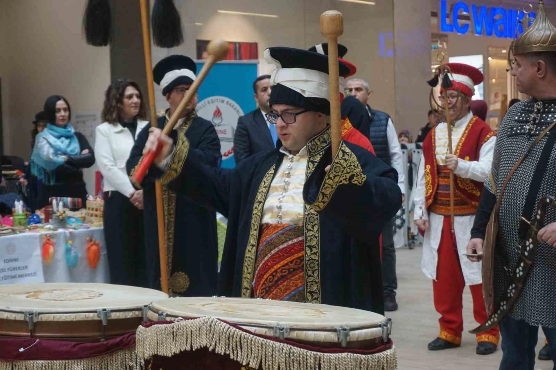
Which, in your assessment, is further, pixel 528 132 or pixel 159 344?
pixel 528 132

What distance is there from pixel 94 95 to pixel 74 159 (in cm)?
521

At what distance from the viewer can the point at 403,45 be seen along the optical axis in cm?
1391

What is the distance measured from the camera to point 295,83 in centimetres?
285

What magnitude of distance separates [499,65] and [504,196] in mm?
14562

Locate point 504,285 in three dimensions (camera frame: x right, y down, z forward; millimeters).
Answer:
(952, 420, 3385)

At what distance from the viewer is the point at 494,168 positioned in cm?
356

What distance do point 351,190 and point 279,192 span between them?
54 cm

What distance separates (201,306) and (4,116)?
12.7 m

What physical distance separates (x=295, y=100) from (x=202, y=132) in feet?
6.90

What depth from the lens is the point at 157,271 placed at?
4781 mm

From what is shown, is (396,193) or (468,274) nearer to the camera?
(396,193)

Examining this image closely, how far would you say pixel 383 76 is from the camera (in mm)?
13812

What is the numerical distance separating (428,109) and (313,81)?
1176cm

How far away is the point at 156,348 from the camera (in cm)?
226

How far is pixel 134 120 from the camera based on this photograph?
616cm

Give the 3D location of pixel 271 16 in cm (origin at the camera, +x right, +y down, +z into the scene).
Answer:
(-10, -258, 1238)

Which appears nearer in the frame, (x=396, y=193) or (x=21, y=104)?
(x=396, y=193)

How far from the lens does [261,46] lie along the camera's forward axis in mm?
12055

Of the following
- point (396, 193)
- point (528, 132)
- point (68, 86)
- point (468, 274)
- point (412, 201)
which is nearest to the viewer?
point (396, 193)

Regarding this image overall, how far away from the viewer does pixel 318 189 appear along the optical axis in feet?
8.53

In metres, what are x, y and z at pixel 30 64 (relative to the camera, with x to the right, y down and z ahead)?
(-4.12, -2.00, 13.43)

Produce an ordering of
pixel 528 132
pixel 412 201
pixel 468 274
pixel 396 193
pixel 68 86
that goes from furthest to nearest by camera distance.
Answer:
pixel 68 86 > pixel 412 201 > pixel 468 274 > pixel 528 132 > pixel 396 193
